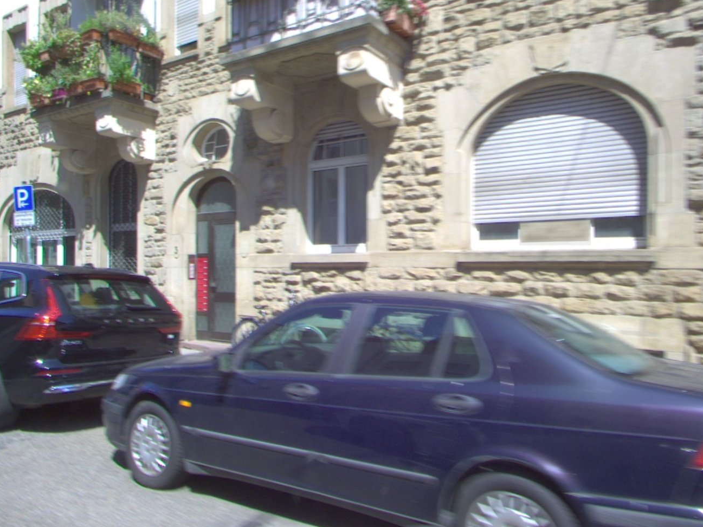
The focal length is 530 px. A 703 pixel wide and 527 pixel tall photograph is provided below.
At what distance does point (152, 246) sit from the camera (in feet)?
35.6

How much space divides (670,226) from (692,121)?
112 cm

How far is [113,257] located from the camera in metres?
12.1

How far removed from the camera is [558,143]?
6.57 m

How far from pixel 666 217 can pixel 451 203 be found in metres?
2.60

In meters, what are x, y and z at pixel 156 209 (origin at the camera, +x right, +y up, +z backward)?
(-3.83, 1.01, -10.82)

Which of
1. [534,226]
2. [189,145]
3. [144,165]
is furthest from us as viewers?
[144,165]

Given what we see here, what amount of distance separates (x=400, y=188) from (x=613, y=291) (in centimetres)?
315

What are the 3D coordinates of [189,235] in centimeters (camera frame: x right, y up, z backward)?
(-305, 51, -1038)

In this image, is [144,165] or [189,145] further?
[144,165]

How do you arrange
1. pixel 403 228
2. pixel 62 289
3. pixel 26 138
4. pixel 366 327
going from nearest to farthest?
pixel 366 327 → pixel 62 289 → pixel 403 228 → pixel 26 138

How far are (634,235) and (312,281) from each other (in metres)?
4.67

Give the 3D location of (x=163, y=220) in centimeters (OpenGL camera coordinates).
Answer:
(-364, 80, -1067)

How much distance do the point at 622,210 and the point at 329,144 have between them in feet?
16.0

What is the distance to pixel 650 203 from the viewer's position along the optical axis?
5935 millimetres

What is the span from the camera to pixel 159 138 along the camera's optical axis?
35.3ft

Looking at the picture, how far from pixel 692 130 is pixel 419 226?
3.46 m

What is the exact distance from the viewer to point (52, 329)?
5255 millimetres

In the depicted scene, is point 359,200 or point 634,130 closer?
point 634,130

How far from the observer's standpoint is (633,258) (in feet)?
18.8

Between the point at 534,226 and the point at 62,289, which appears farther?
the point at 534,226

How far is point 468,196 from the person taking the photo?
7089 millimetres

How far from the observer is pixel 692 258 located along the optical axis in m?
5.46
